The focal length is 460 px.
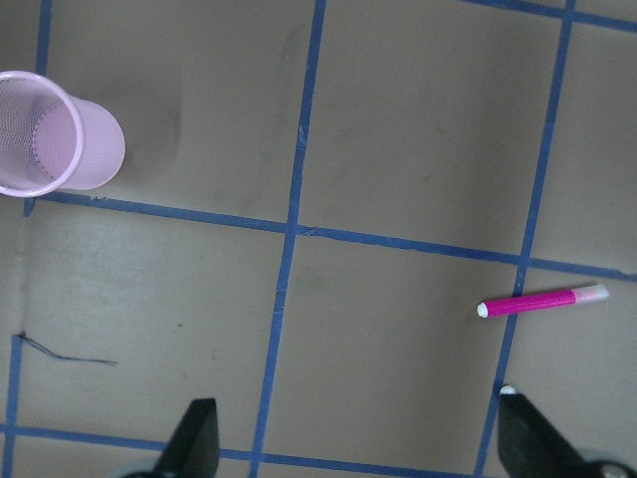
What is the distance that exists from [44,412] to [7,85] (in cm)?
31.4

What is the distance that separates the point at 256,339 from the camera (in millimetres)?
460

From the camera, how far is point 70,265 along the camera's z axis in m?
0.439

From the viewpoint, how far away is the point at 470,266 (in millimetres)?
465

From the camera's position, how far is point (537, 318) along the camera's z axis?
47.6cm

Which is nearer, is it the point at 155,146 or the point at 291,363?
the point at 155,146

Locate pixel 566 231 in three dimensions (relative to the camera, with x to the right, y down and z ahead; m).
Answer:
(0.246, -0.004, 0.466)

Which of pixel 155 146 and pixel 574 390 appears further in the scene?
pixel 574 390

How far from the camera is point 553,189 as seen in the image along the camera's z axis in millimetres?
460

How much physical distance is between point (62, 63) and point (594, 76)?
0.504 meters

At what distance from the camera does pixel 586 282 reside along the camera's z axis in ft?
1.557

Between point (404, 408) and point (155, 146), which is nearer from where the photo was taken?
point (155, 146)

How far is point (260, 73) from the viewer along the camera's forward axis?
1.405ft

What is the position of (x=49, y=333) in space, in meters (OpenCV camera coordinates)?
(-0.268, 0.095, 0.446)

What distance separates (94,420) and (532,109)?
534mm

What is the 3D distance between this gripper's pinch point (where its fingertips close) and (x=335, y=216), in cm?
30.1

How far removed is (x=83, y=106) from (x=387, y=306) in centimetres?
32.7

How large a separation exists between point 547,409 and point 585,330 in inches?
3.71

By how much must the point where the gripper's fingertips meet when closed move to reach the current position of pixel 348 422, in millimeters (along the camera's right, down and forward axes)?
(14, 134, 318)

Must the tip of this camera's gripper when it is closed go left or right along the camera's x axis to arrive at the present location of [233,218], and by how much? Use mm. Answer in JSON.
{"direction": "left", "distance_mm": 99}

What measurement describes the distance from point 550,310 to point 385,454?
229mm

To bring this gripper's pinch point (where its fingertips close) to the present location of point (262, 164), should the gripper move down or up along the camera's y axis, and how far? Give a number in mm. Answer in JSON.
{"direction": "up", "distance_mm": 128}

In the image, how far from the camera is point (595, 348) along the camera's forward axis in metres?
0.484

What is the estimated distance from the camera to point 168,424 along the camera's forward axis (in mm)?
465

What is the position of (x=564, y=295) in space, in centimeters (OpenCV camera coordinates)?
(24.3, 6.0, 46.4)
